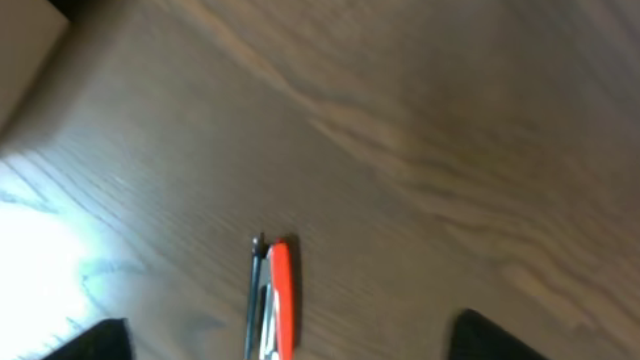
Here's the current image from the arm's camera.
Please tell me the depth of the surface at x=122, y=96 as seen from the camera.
32.8 centimetres.
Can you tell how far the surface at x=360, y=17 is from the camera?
36.4 centimetres.
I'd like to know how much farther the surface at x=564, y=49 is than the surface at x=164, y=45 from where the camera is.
7.0 centimetres.
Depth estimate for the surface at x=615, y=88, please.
41.6 centimetres.
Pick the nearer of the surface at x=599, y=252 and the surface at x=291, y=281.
The surface at x=291, y=281.
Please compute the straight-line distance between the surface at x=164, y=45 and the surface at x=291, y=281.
21.4 centimetres.
